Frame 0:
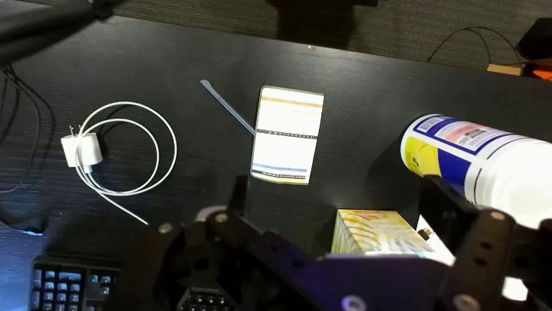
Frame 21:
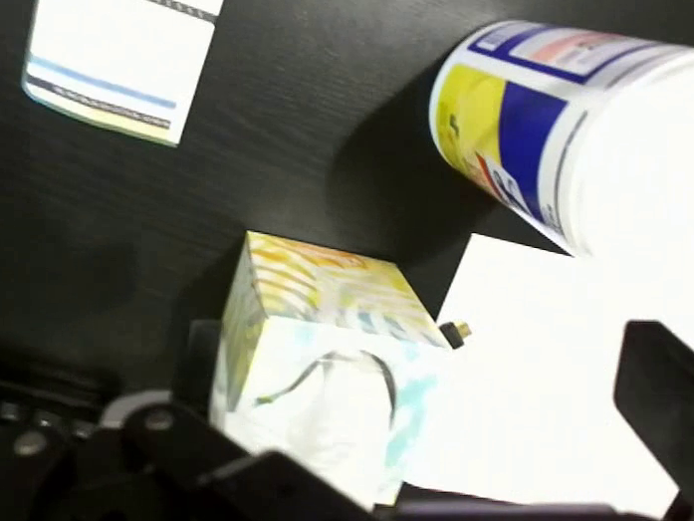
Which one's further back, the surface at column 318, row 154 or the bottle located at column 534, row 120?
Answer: surface at column 318, row 154
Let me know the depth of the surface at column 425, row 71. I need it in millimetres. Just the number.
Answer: 482
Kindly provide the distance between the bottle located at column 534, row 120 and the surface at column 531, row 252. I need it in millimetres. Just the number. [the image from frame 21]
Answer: 209
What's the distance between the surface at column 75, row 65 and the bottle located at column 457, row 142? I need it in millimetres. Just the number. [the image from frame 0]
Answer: 533
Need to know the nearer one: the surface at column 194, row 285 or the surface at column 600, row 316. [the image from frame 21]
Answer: surface at column 194, row 285
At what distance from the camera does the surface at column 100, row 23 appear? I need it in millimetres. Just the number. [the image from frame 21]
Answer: 422
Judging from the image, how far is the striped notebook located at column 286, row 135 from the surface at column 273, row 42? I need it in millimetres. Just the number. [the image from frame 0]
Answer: 141
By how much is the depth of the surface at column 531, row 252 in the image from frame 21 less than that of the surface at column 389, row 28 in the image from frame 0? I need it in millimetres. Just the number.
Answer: 690
